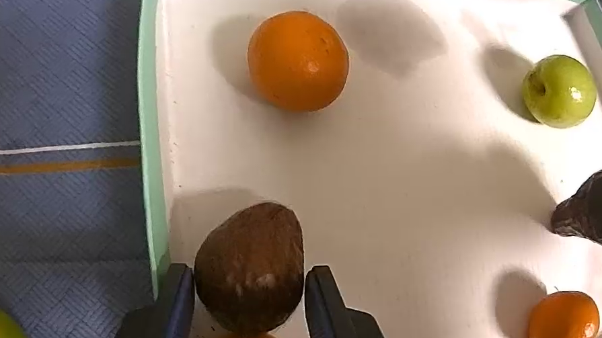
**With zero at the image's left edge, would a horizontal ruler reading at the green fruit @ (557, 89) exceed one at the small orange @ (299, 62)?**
Yes

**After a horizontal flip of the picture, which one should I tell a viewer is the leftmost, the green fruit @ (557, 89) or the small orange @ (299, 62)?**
The green fruit

